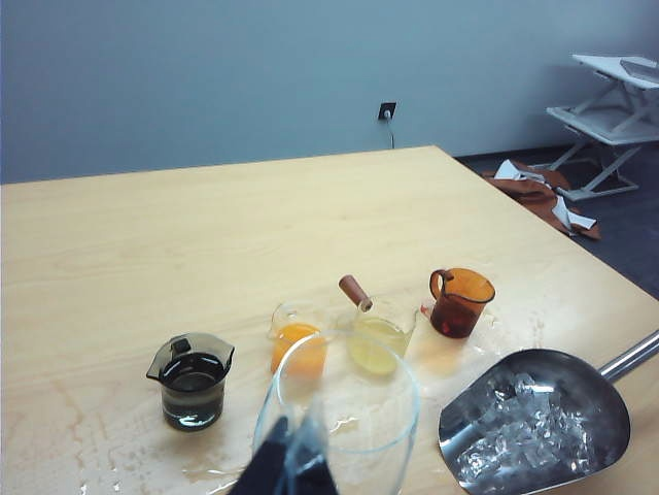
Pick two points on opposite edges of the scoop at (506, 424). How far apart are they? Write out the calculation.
True size ≈ 17.0 cm
Edges: (439, 434), (625, 407)
Apparent size = sqrt((625 - 439)^2 + (434 - 407)^2) = 188 px
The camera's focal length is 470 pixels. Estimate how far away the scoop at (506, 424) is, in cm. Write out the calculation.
Distance from the camera = focal length * true size / apparent size = 470 * 17.0 / 188 = 42.5 cm
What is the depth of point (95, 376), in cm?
41.5
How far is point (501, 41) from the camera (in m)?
2.457
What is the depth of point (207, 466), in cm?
36.9
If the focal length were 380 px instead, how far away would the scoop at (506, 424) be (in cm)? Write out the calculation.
Distance from the camera = focal length * true size / apparent size = 380 * 17.0 / 188 = 34.4 cm
